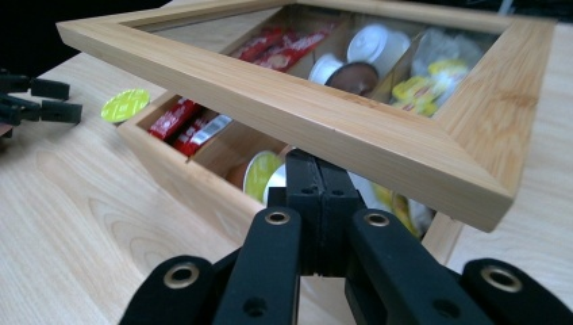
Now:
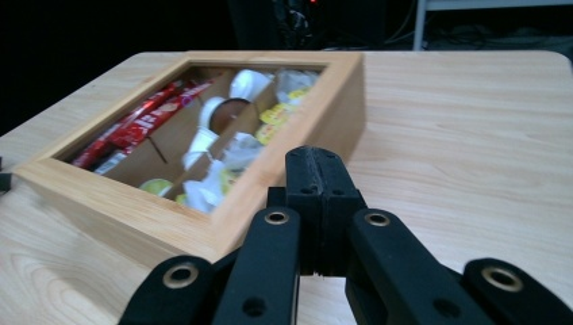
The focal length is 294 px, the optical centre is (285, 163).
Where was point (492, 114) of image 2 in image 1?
out of view
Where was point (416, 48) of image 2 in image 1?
[501, 14]
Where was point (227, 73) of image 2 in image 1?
[346, 24]
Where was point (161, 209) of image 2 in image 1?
hidden
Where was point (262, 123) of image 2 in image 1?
[394, 100]
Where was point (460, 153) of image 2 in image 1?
out of view
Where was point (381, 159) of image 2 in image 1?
[529, 165]
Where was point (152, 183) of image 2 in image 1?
[261, 156]
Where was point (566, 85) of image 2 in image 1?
out of view
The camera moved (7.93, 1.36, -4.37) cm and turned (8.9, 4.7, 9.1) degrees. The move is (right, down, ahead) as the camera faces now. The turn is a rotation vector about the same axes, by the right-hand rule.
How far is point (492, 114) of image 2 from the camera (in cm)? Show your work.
Same point in image 1: out of view, so can't triangulate
Depth ≈ 30.1 cm
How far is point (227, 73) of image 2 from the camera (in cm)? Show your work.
Same point in image 1: (346, 24)
Lens distortion: small
With the camera's turn undone = (346, 24) rotated by (-8.9, -4.7, -9.1) degrees = (301, 72)
Shift in x = 301 − 227 = 74 px
Pixels from centre = 301 − 285 = 16 px
Depth = (focal length × move right − pixels from centre × move ahead) ÷ shift = (294 × 7.93 − 16 × (-4.37)) ÷ 74 = (2331.42 − (-69.92)) ÷ 74 = 2401.34 ÷ 74 = 32.5 cm
